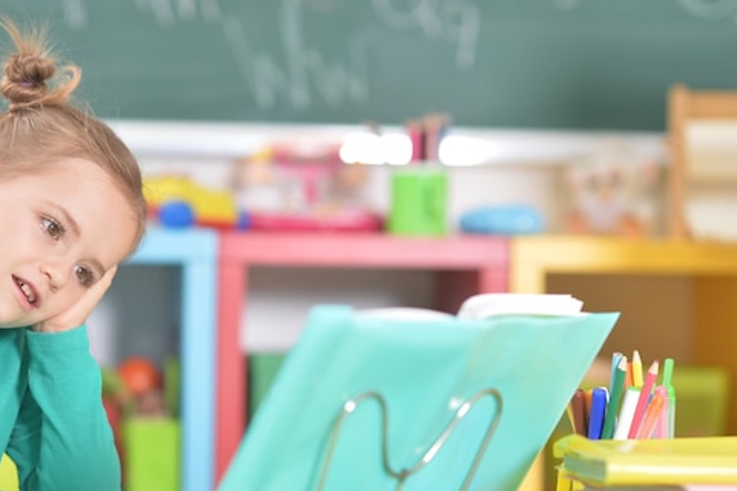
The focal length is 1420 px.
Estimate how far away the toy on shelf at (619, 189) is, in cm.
321.1
